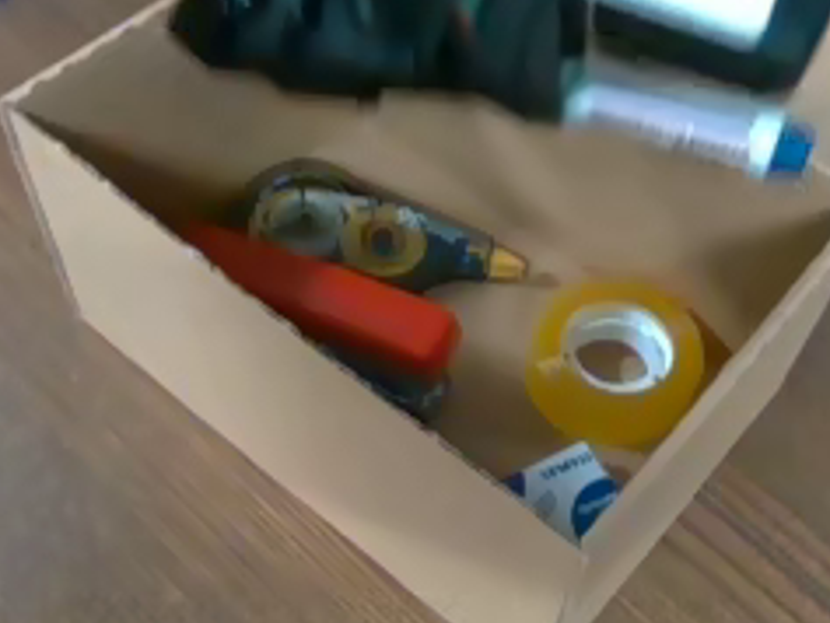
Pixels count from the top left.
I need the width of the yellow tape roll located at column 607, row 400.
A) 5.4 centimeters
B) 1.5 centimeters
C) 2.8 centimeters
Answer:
A
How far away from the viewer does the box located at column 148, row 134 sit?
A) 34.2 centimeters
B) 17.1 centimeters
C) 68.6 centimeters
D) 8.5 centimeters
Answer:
A
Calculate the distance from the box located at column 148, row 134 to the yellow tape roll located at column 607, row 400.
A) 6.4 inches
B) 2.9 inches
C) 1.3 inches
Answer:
A
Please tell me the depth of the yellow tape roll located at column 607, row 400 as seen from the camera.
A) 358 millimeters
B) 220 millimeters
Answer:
A
